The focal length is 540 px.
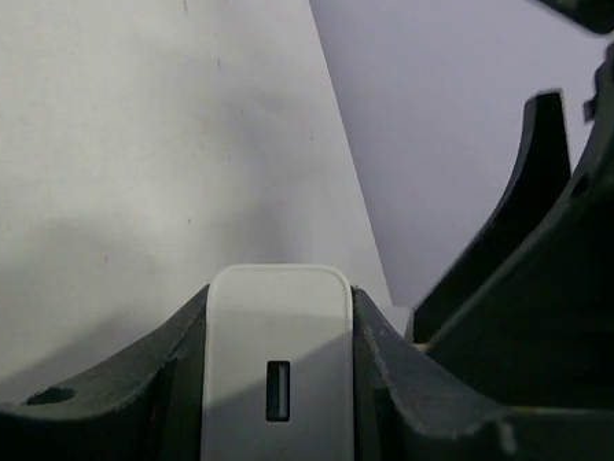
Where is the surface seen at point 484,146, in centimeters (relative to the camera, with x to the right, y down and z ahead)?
(19.5, -9.3, 59.1)

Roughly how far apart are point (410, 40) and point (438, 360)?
0.513 meters

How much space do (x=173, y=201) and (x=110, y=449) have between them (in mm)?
159

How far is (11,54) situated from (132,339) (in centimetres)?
9.2

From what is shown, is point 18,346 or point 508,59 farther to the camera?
point 508,59

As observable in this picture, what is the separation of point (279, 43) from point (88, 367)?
0.952 feet

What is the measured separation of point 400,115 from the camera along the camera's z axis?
0.616m

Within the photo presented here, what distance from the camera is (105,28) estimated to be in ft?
0.642

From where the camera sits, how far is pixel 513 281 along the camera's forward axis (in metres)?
0.151

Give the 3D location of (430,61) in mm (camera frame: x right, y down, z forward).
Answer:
(137, -188, 595)

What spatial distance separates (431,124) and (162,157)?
45.0 cm

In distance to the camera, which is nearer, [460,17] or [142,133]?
[142,133]

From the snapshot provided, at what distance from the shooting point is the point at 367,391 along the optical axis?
0.088 metres

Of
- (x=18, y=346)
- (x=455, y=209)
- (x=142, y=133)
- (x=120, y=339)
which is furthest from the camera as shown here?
(x=455, y=209)

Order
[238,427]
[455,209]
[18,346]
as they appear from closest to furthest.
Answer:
1. [238,427]
2. [18,346]
3. [455,209]

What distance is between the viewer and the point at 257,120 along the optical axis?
0.313 metres

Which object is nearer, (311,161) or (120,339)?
(120,339)

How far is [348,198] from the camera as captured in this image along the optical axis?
1.523 ft

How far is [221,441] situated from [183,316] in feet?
0.090

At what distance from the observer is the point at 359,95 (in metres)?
0.627

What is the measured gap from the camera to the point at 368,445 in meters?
0.086

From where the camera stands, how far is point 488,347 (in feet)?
0.507

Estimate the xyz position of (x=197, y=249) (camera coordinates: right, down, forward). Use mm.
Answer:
(-45, 8, 220)
